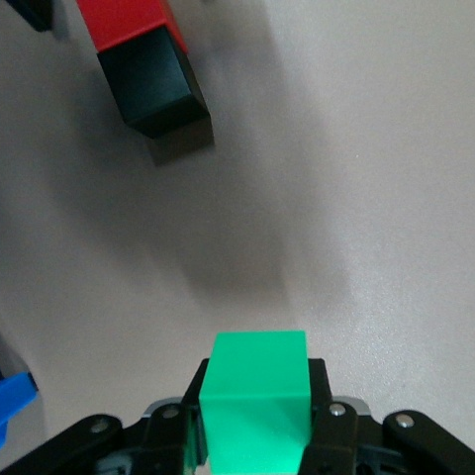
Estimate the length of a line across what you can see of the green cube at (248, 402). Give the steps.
Actual size ≈ 3.4 cm
Edges: (200, 404), (310, 401)
Apparent size = √((310 - 200)² + (404 - 401)²) = 110 px
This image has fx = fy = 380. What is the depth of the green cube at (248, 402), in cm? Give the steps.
Distance = focal length · actual size / apparent size = 380 · 3.4 / 110 = 11.7 cm
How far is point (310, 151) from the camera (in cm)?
20.7
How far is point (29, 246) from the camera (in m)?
0.21
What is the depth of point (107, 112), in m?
0.21
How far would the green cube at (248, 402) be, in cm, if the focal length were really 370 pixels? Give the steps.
Distance = focal length · actual size / apparent size = 370 · 3.4 / 110 = 11.4 cm
